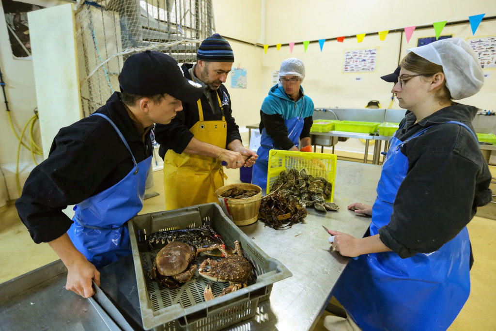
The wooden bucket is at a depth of 1.38 m.
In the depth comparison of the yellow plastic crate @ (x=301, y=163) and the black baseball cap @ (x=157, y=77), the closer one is the black baseball cap.
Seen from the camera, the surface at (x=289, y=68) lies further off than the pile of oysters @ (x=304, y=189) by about 0.62 m.
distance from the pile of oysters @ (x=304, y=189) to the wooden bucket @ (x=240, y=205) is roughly 0.51 m
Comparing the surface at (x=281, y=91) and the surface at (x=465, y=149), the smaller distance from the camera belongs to the surface at (x=465, y=149).
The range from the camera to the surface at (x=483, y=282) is 2.21 m.
